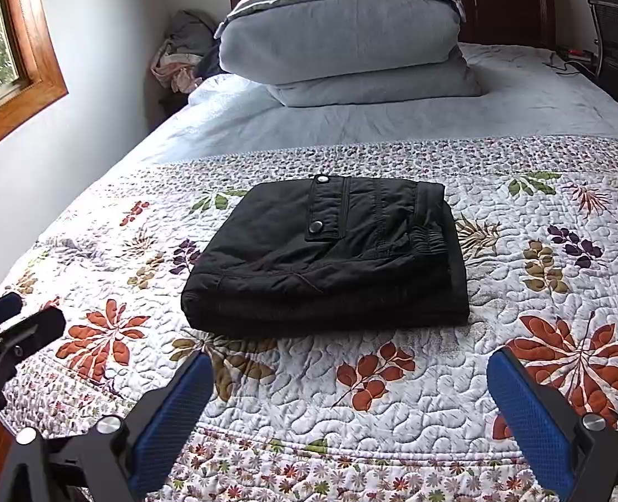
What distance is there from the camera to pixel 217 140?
0.959m

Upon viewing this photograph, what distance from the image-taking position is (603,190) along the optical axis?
41.5cm

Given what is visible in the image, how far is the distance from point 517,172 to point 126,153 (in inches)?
74.33

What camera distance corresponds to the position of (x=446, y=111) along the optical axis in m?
0.781

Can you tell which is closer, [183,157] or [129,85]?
[183,157]

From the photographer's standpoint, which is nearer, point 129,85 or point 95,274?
point 95,274

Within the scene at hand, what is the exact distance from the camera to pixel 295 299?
34.7cm

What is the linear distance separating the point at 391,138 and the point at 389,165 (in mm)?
134

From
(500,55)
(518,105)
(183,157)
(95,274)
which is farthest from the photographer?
(500,55)

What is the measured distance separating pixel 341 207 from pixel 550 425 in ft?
1.214

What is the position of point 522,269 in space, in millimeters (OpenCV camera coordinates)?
(249, 22, 349)

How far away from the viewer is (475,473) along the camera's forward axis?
0.688 ft

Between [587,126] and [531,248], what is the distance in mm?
539

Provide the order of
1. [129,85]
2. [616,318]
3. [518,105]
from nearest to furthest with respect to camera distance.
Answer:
[616,318]
[518,105]
[129,85]

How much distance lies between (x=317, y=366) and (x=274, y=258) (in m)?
0.128

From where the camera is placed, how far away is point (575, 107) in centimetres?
68.3

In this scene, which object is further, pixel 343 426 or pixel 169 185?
pixel 169 185

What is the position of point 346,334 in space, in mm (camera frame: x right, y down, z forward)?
(38, 88, 355)

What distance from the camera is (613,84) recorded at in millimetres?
862

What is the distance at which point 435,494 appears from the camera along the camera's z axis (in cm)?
20.7

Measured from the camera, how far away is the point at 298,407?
0.303 m

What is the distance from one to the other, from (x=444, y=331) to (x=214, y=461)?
26.4cm

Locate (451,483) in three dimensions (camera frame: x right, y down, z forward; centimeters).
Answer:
(10.7, 18.6, 21.0)
